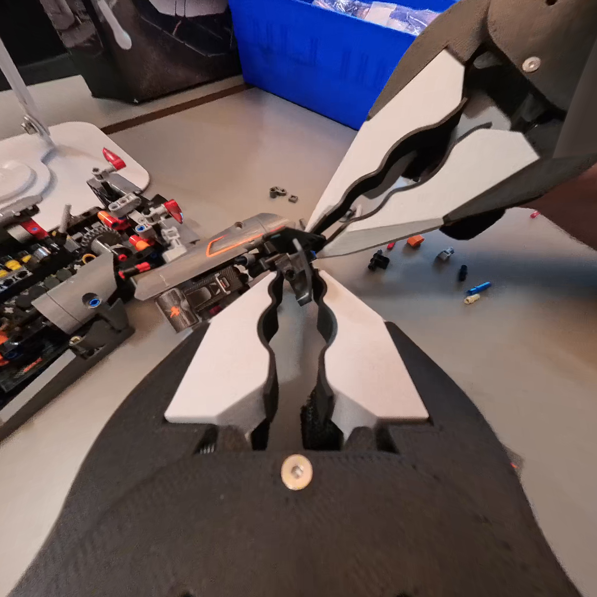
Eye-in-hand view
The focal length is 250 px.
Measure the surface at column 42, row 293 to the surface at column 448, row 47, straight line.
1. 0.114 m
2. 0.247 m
2.
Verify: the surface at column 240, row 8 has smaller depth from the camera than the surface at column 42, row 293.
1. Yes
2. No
2.
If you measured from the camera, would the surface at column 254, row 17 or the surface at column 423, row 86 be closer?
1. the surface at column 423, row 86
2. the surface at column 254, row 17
1.
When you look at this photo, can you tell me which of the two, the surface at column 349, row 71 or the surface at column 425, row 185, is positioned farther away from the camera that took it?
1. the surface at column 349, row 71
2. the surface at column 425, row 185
1.
